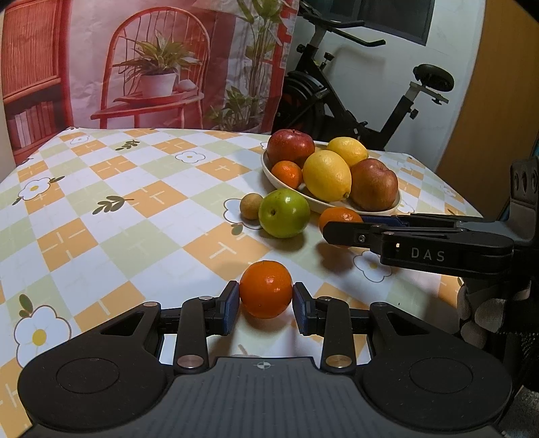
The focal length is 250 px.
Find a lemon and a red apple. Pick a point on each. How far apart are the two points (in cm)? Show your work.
Lemon: at (326, 174), depth ≈ 26.2 cm
Red apple: at (287, 145), depth ≈ 29.4 cm
Offset across the image ≈ 5.8 cm
Depth offset = 29.4 − 26.2 = 3.2 cm
Total distance = √(offset across the image² + depth offset²) = √(5.8² + 3.2²) = 6.6 cm
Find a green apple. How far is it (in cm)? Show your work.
Location: (283, 212)
Opposite edges: (258, 213), (310, 213)
Size in pixels = 310 − 258 = 52 px
Actual size ≈ 4.5 cm
Depth = focal length × actual size / size in pixels = 250 × 4.5 / 52 = 21.6 cm
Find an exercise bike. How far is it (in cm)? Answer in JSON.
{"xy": [307, 90], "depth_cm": 119.4}
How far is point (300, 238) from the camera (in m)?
0.241
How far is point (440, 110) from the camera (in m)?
1.002
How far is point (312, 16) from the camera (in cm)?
83.1
